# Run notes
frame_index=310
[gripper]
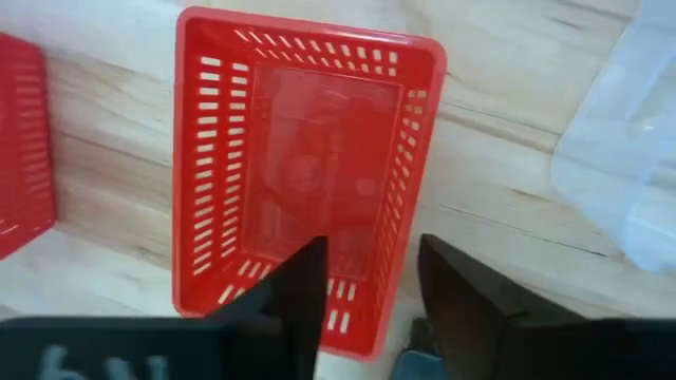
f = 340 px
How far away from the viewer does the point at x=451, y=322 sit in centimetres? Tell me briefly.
The point at x=451, y=322 is at a depth of 8.0 cm.
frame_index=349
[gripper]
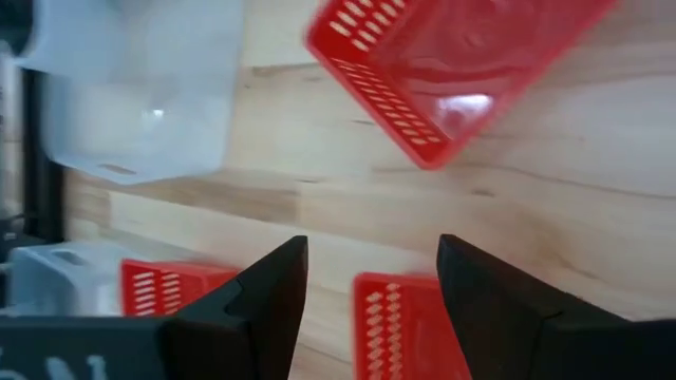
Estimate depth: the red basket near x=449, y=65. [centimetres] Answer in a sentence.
The red basket near x=449, y=65 is at a depth of 23.7 cm.
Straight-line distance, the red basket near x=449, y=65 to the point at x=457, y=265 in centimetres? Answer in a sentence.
The actual distance between the red basket near x=449, y=65 and the point at x=457, y=265 is close to 18.9 cm.
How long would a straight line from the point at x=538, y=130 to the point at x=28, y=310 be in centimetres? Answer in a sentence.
The distance separating the point at x=538, y=130 and the point at x=28, y=310 is roughly 61.1 cm.
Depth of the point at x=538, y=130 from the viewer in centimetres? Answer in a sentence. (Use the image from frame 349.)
The image puts the point at x=538, y=130 at a depth of 21.4 cm.
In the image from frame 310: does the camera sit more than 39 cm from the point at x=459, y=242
No
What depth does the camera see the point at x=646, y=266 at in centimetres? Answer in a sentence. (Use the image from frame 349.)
From where the picture was taken, the point at x=646, y=266 is about 18.9 cm away.
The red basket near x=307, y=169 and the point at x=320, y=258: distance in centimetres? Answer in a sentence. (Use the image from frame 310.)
The point at x=320, y=258 lies at a distance from the red basket near x=307, y=169 of about 13.2 cm.
